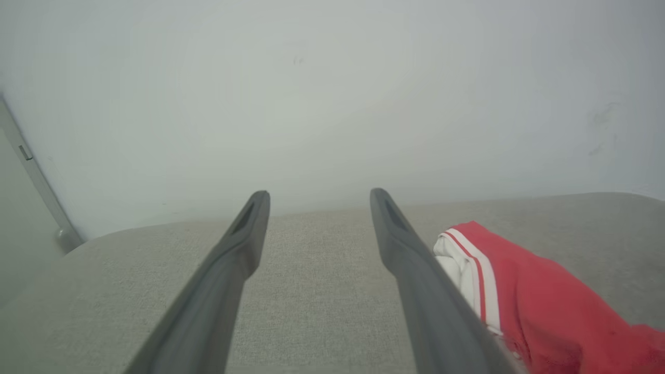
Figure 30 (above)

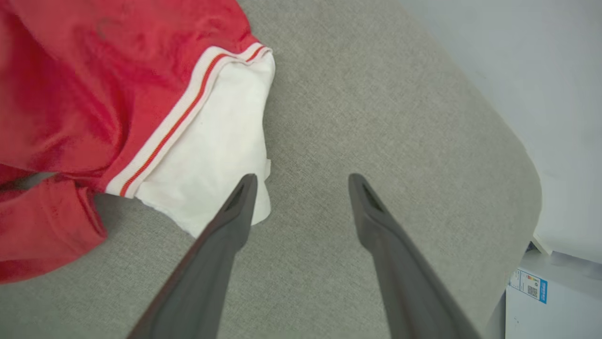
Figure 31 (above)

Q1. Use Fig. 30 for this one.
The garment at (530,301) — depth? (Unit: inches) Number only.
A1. 7.3

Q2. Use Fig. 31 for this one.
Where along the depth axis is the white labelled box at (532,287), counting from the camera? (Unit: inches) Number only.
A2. 27.7

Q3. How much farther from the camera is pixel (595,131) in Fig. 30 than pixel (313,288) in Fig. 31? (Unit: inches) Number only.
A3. 16.2

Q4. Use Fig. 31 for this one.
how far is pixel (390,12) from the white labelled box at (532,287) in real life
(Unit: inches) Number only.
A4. 39.3

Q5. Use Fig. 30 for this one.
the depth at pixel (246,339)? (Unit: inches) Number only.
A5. 9.4

